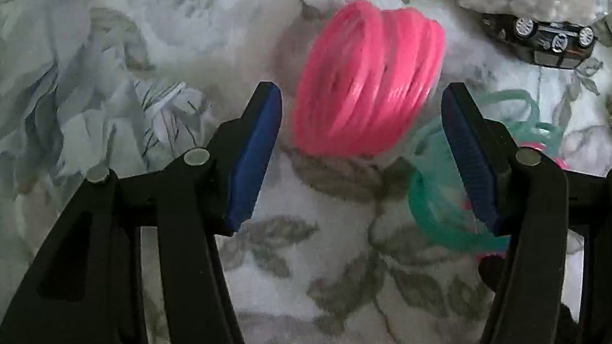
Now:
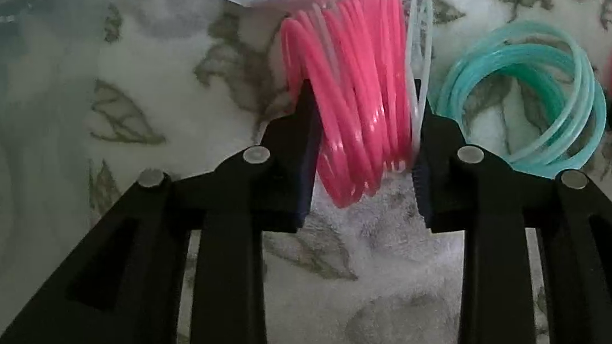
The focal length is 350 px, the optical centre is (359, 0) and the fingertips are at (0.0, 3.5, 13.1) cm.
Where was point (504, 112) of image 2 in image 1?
[379, 304]
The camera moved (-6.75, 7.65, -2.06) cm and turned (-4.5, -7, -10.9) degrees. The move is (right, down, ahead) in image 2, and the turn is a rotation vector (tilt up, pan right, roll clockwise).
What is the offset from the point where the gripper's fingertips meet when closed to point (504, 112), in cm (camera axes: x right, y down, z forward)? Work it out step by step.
Match in image 1: (379, 304)
Lens distortion: too large to triangulate
Estimated depth ≈ 14.1 cm
Right of the camera ≈ 6.5 cm
Down from the camera ≈ 5.0 cm
Offset = (right, down, depth) − fingertips = (6.5, 5.0, 14.1) − (0.0, 3.5, 13.1) = (6.5, 1.5, 1.0) cm
Between the fingers? no
